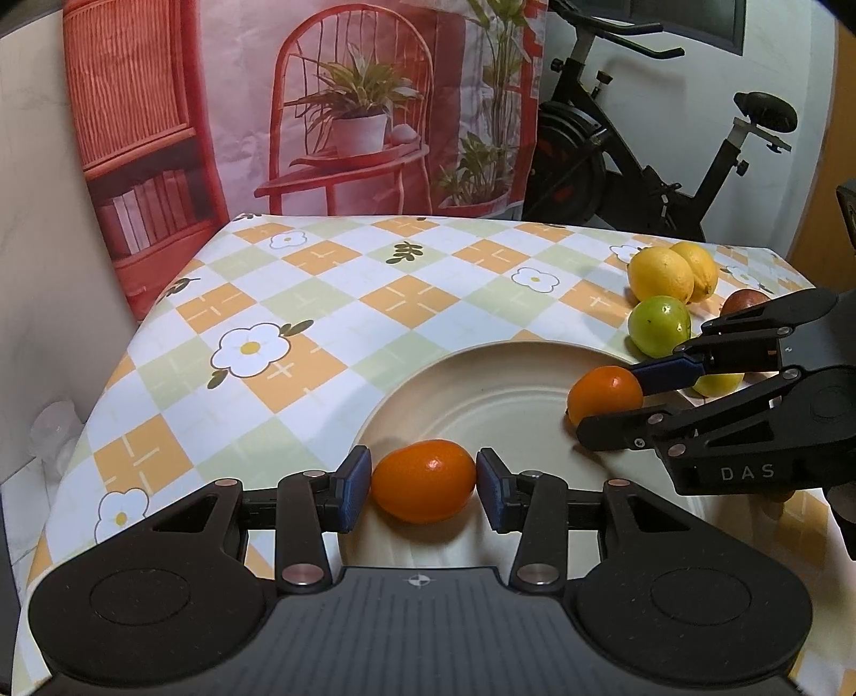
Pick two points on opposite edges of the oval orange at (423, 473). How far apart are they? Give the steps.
Actual span: about 3.3 cm
Edges: (423, 440), (423, 524)
Span in the image = 524 - 440 = 84 px
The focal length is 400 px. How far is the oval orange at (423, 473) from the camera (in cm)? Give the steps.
Depth = focal length * actual span / span in the image = 400 * 3.3 / 84 = 15.7 cm
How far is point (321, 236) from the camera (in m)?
0.397
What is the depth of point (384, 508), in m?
0.152
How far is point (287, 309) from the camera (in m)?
0.294
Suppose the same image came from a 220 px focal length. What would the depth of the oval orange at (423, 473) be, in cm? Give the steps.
Depth = focal length * actual span / span in the image = 220 * 3.3 / 84 = 8.6 cm
